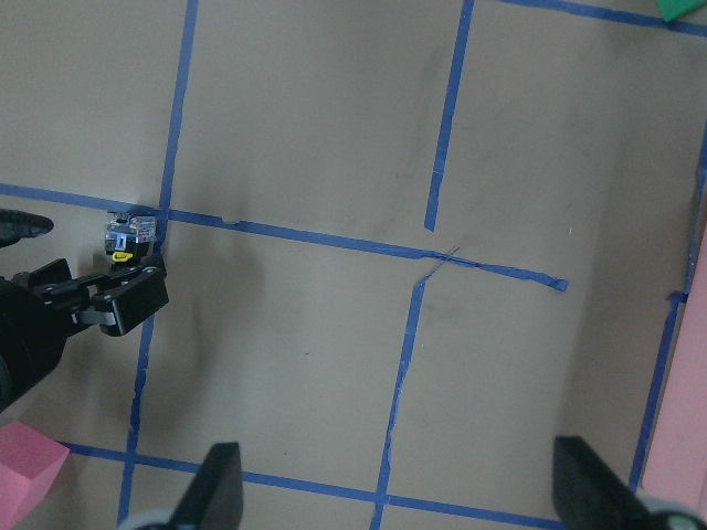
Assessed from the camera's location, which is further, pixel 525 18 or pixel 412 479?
pixel 412 479

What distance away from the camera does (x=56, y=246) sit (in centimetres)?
47.3

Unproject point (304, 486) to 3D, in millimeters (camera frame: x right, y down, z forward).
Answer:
(-48, 210, 491)

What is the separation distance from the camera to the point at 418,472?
1.605ft

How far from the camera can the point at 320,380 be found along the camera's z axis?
483 millimetres

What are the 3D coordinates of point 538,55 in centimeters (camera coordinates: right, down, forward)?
(16.4, -18.9, 45.7)

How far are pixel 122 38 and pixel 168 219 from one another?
0.544 feet

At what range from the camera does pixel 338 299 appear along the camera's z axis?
47.6 centimetres

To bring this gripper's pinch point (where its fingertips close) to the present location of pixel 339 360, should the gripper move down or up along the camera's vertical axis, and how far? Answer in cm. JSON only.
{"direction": "down", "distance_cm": 3.0}

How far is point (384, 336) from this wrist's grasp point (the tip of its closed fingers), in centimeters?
31.9

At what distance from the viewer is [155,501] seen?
0.493 m

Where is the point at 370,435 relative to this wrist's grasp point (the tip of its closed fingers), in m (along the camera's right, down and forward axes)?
(0.003, 0.103, 0.326)

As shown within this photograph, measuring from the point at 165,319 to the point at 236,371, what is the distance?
0.083 m

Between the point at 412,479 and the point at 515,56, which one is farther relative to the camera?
the point at 412,479

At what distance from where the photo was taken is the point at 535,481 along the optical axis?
0.490 meters

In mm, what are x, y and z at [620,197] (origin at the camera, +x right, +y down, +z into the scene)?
(242, -64, 467)

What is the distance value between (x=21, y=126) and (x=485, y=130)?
0.421 meters

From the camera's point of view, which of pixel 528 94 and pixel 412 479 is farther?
pixel 412 479

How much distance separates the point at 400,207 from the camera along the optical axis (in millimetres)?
469

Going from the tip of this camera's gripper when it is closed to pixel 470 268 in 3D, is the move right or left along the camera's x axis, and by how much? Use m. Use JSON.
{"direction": "right", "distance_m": 0.094}

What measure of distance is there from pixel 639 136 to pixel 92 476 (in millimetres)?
603

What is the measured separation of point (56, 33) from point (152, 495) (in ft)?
1.435

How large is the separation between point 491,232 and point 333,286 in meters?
0.153

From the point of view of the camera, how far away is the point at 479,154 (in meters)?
0.465

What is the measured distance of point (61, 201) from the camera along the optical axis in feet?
1.542
